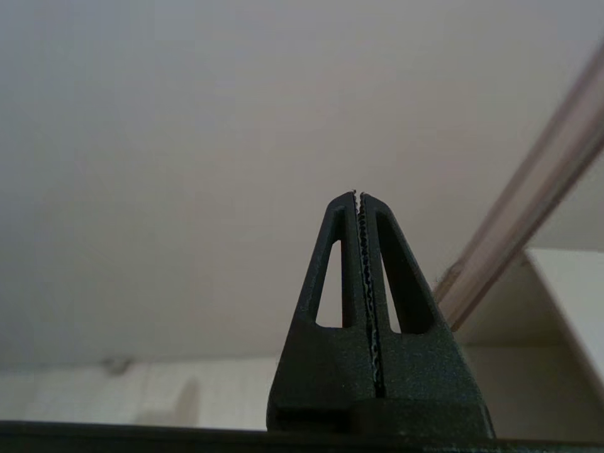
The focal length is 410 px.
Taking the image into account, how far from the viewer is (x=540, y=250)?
0.62 meters

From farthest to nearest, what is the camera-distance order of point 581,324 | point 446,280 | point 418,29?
point 446,280, point 581,324, point 418,29

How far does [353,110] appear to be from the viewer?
44.9cm

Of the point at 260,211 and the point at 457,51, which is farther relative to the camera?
the point at 260,211

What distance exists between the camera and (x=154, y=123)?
1.442ft

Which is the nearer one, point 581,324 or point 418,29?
point 418,29

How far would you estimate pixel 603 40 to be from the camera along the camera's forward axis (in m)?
0.41

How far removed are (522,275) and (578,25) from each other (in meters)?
0.41

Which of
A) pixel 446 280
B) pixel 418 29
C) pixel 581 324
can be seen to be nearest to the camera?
pixel 418 29

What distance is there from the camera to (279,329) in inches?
31.36

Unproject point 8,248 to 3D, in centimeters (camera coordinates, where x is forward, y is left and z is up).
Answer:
(55.4, 39.5, -2.9)

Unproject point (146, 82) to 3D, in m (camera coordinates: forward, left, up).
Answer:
(0.405, 0.153, 0.142)

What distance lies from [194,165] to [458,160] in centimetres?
33.2

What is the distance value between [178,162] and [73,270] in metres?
0.27

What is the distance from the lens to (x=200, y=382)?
2.692 feet

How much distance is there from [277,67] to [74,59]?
0.19 meters

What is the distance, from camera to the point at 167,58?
0.39 meters

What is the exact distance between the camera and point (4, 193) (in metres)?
0.49

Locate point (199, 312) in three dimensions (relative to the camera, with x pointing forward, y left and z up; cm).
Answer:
(71.9, 18.1, -15.2)

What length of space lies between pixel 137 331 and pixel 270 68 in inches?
21.81

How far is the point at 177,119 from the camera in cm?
43.8

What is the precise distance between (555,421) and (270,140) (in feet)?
2.57

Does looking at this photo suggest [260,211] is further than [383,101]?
Yes
